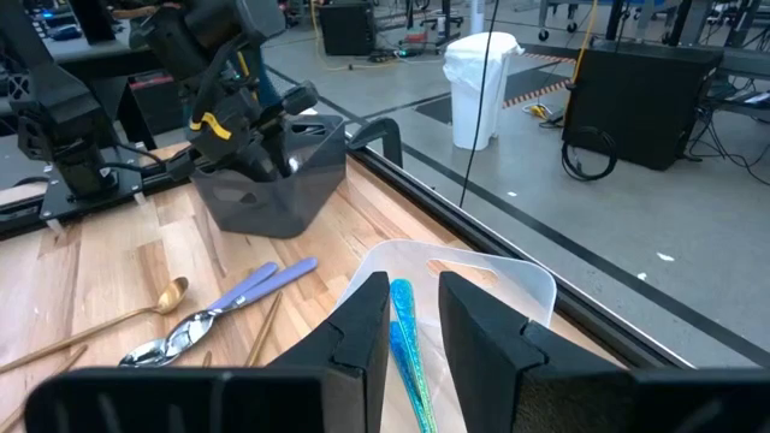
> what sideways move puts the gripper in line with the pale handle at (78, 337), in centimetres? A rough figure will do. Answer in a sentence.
The lateral offset of the pale handle at (78, 337) from the gripper fingertips is 30 cm to the left.
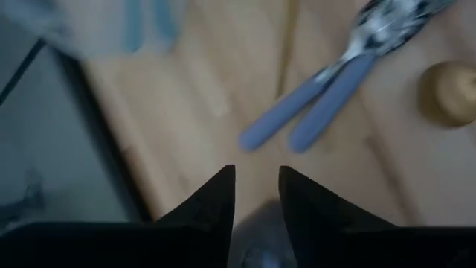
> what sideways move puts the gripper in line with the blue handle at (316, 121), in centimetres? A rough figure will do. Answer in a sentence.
The lateral offset of the blue handle at (316, 121) from the gripper fingertips is 5 cm to the right.
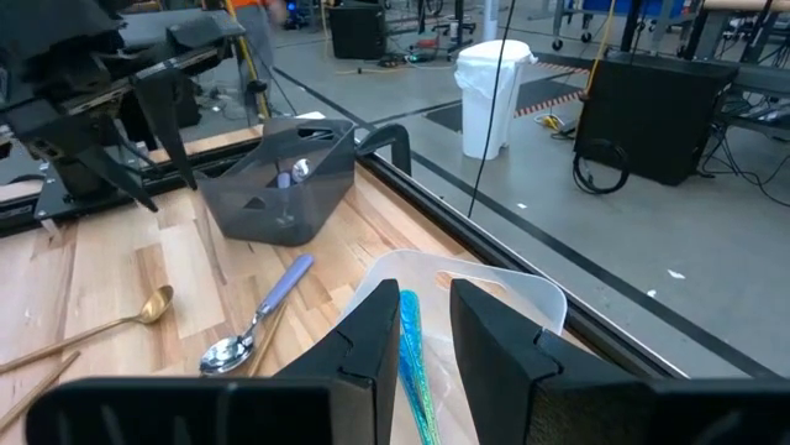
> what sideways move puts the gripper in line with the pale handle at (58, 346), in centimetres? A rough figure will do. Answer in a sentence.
The lateral offset of the pale handle at (58, 346) from the gripper fingertips is 31 cm to the left.
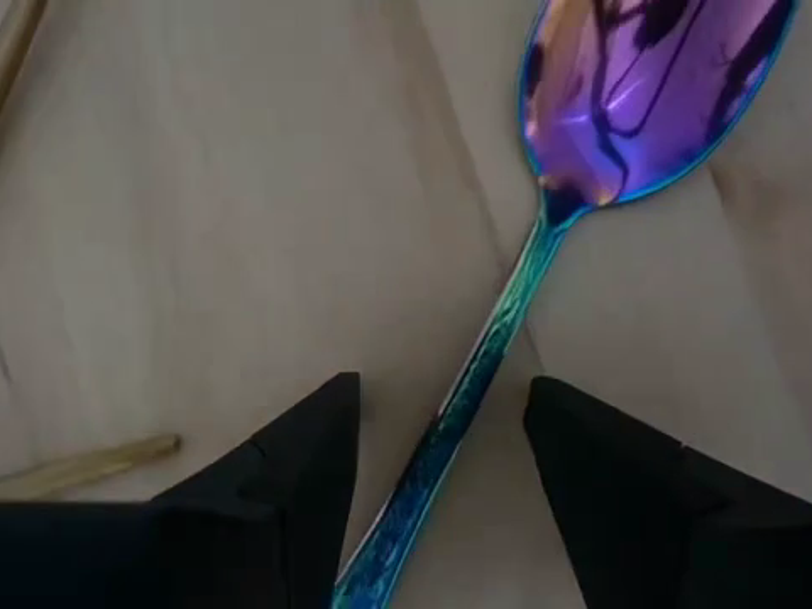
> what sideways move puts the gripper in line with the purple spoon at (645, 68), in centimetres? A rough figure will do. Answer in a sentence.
The lateral offset of the purple spoon at (645, 68) from the gripper fingertips is 3 cm to the right.
